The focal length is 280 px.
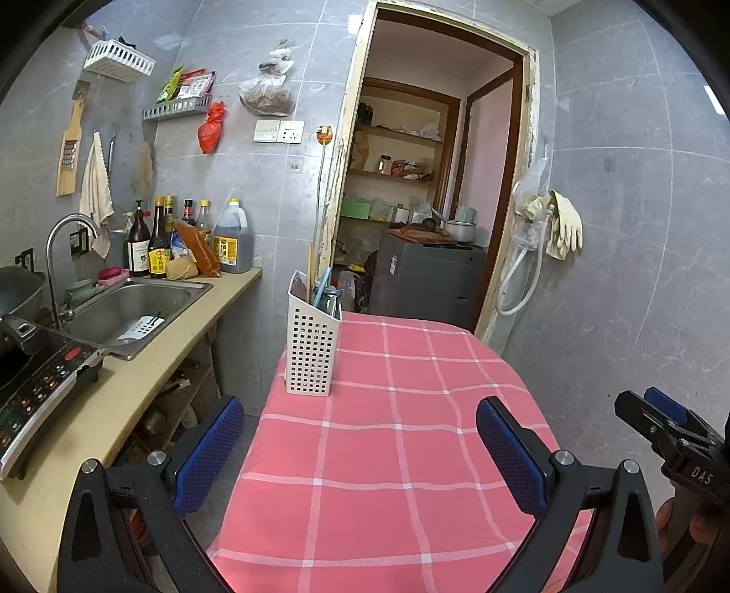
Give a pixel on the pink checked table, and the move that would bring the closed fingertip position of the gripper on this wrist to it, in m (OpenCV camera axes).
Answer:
(411,456), offset (0.066, 0.146, 0.201)

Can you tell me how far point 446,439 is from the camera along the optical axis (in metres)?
0.37

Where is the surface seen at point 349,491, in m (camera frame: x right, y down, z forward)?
(-0.013, 0.191, 0.267)

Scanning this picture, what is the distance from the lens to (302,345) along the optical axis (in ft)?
1.28

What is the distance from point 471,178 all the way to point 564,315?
4.226 ft

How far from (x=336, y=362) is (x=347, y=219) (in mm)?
1831

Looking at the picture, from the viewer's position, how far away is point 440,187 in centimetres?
200.6

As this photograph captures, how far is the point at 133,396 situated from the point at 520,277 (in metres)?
1.26

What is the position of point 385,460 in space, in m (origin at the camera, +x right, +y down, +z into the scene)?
(0.031, 0.179, 0.320)

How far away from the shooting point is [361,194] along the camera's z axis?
2.14m

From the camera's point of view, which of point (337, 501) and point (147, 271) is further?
point (147, 271)

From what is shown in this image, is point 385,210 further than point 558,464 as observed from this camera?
Yes

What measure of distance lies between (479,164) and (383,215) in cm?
86.9

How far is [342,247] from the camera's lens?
221.9 centimetres

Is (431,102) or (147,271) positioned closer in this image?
(147,271)

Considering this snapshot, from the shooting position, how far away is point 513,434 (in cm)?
7.9

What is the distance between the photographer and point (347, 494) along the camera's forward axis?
0.864 ft

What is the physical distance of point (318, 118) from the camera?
2.537 feet
